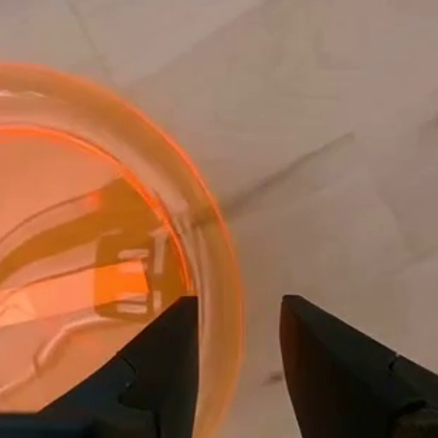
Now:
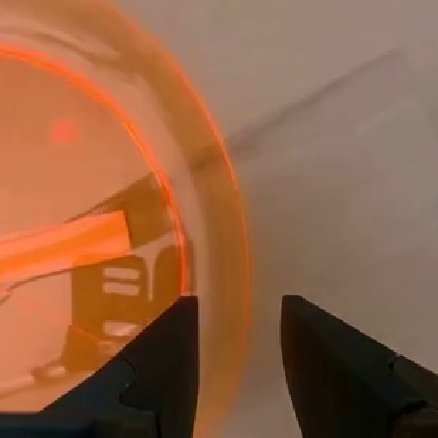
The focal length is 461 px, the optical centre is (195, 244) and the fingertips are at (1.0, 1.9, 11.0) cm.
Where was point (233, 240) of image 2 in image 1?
[229, 279]
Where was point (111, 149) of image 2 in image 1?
[130, 209]
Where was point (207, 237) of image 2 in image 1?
[209, 278]
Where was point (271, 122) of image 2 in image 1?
[257, 186]
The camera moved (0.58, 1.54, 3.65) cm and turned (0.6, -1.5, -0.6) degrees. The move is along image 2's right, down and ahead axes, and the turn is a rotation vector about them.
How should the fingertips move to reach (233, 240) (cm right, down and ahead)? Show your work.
Same point in image 1: (229, 279)
Lens distortion: small
Without the rotation = (229, 279) rotated by (-0.6, 1.5, 0.6) degrees = (241, 284)
Shift in y = 284 - 240 = 44 px
Pixels from centre = 284 - 244 = 40 px
Depth = (focal length * move down - pixels from centre * move ahead) / shift = (461 * 1.54 - 40 * 3.65) / 44 = (709.94 - 146) / 44 = 563.94 / 44 = 12.8 cm
Right of the camera = (x - centre x) * depth / focal length = (233 - 195) * 12.8 / 461 = 1.1 cm
Down from the camera = (y - centre y) * depth / focal length = (240 - 244) * 12.8 / 461 = -0.1 cm
Offset = (right, down, depth) - fingertips = (1.1, -0.1, 12.8) - (1.0, 1.9, 11.0) = (0.1, -2.0, 1.8) cm
Is that point where the fingertips would close? no
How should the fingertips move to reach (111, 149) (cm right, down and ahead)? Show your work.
Same point in image 1: (130, 209)
Lens distortion: small
Without the rotation = (130, 209) rotated by (-0.6, 1.5, 0.6) degrees = (143, 213)
Shift in y = 213 - 149 = 64 px
Pixels from centre = 213 - 244 = -31 px
Depth = (focal length * move down - pixels from centre * move ahead) / shift = (461 * 1.54 - (-31) * 3.65) / 64 = (709.94 - (-113.15)) / 64 = 823.09 / 64 = 12.9 cm
Right of the camera = (x - centre x) * depth / focal length = (111 - 195) * 12.9 / 461 = -2.4 cm
Down from the camera = (y - centre y) * depth / focal length = (149 - 244) * 12.9 / 461 = -2.7 cm
Offset = (right, down, depth) - fingertips = (-2.4, -2.7, 12.9) - (1.0, 1.9, 11.0) = (-3.4, -4.6, 1.9) cm
Is that point where the fingertips would close? no
